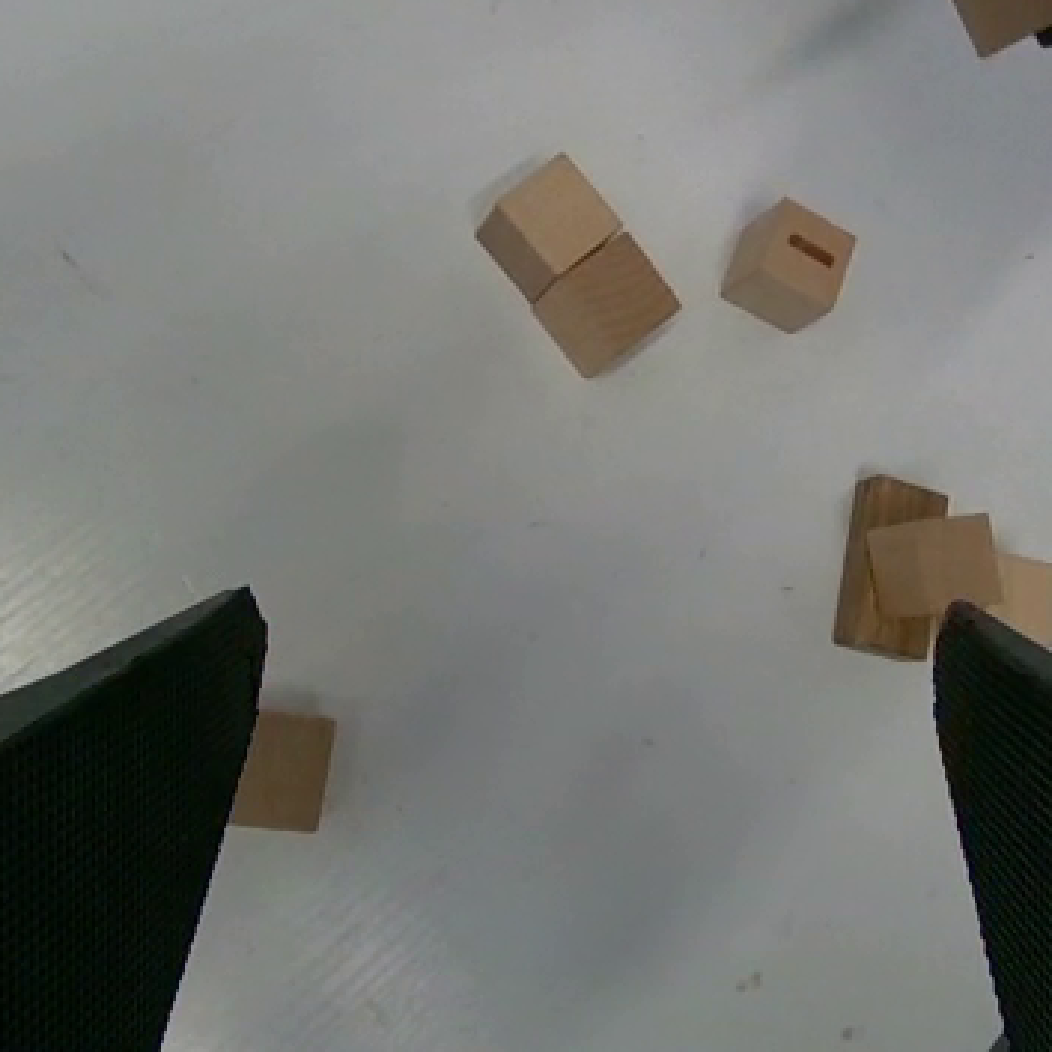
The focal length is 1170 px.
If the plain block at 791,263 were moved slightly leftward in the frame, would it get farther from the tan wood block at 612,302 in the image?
no

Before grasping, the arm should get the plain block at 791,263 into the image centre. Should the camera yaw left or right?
right

